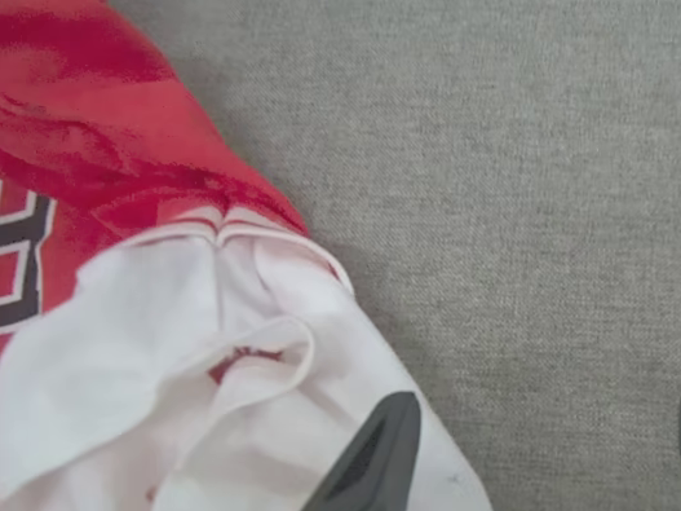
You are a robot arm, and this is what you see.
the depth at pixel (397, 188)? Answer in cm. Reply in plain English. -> I'd estimate 18.7cm.
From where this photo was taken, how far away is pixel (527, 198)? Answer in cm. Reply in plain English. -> Estimated at 17.1cm.
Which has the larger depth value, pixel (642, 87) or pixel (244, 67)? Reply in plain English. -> Farther: pixel (244, 67)
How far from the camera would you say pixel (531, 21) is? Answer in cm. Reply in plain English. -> 20.0cm from the camera.
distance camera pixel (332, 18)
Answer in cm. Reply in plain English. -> I'd say 22.7cm.
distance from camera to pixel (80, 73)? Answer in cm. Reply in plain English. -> Estimated at 18.5cm.
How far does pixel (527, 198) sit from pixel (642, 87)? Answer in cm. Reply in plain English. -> Looks like 4.9cm.
